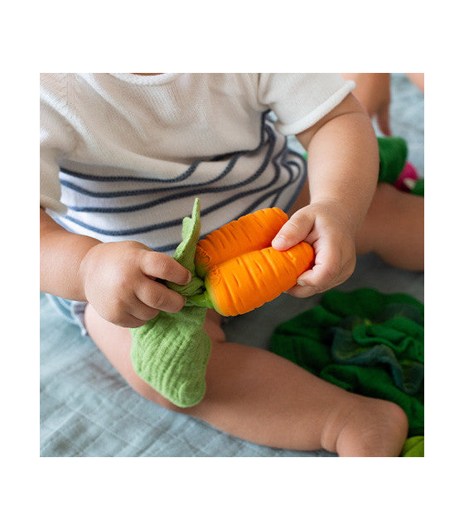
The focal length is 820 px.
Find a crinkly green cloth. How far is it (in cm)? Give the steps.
Position in the image: (177, 334)
Opposite edges: (169, 399), (197, 199)
Size in pixels = sqrt((197 - 169)^2 + (399 - 199)^2) = 202 px
Physical size: about 14.2 cm
Depth = focal length * physical size / size in pixels = 820 * 14.2 / 202 = 57.6 cm
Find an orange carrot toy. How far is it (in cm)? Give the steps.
Position in the image: (248, 263)
Opposite edges: (195, 296), (304, 242)
Size in pixels = sqrt((304 - 195)^2 + (296 - 242)^2) = 122 px
Physical size: about 7.8 cm
Depth = focal length * physical size / size in pixels = 820 * 7.8 / 122 = 52.4 cm
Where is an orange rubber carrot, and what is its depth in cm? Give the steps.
Position in the image: (256, 277)
Opposite edges: (209, 297), (313, 252)
Size in pixels = sqrt((313 - 209)^2 + (297 - 252)^2) = 113 px
Physical size: about 7.2 cm
Depth = focal length * physical size / size in pixels = 820 * 7.2 / 113 = 52.2 cm
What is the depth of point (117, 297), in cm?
52.0
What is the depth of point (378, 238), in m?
0.748
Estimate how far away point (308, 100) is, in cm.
65.9
